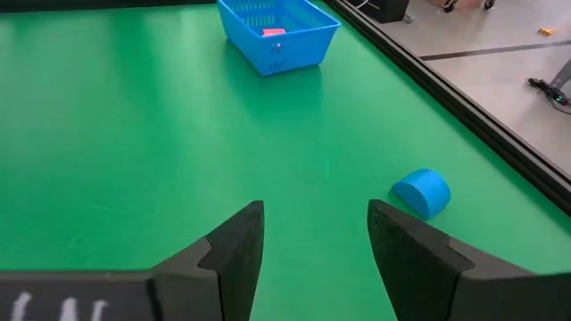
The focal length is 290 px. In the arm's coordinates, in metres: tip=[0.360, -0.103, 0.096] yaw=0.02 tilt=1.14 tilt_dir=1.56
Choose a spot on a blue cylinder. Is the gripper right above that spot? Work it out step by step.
Blue cylinder: at (421, 191)
Going straight down, the gripper lands at: (294, 302)
Offset right in the image ≈ 0.101 m
Offset up in the image ≈ 0.078 m
Image right, in the arm's axes = (cos(yaw), sin(yaw)) = (cos(0.02), sin(0.02)) = (1.000, 0.020)
Image up, in the arm's axes = (-sin(yaw), cos(yaw)) = (-0.020, 1.000)
Move = offset right × image right + offset up × image up = 0.101 × (1.000, 0.020) + 0.078 × (-0.020, 1.000) = (0.099, 0.080) m
Target = tip + move = (0.360, -0.103) + (0.099, 0.080) = (0.459, -0.023) m
Length of the move = √(0.099² + 0.080²) = 0.127 m
Lined up (within 0.02 m)? 0.127 ≥ 0.02, so no
